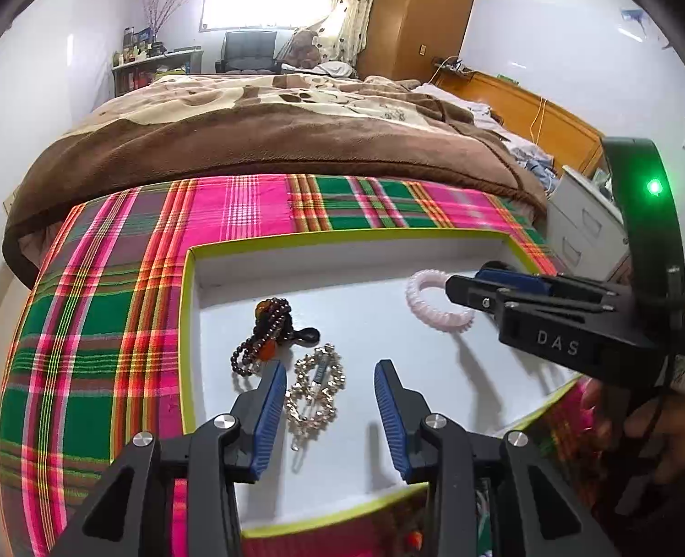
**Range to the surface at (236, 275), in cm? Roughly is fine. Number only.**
17

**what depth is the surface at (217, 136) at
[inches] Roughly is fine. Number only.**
20

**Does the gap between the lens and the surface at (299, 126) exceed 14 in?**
yes

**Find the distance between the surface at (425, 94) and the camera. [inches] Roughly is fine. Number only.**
45

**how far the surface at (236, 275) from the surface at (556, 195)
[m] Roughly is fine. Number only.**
1.13

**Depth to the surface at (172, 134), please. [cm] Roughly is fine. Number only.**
46

